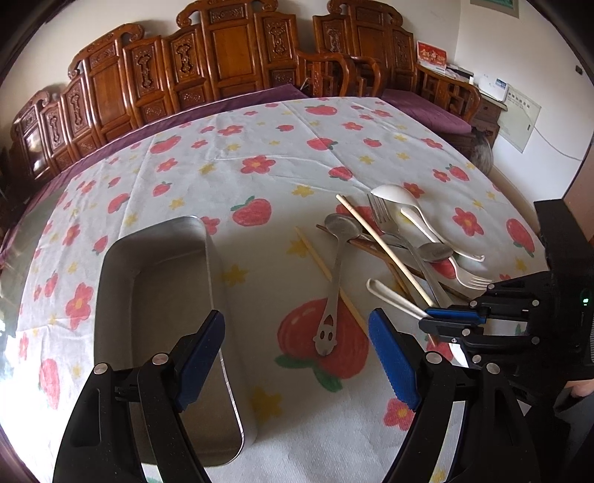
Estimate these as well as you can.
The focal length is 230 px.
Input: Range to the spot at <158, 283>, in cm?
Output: 21.6
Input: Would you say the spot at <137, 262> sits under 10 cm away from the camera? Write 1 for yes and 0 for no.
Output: 0
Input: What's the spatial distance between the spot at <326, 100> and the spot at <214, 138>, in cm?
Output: 34.3
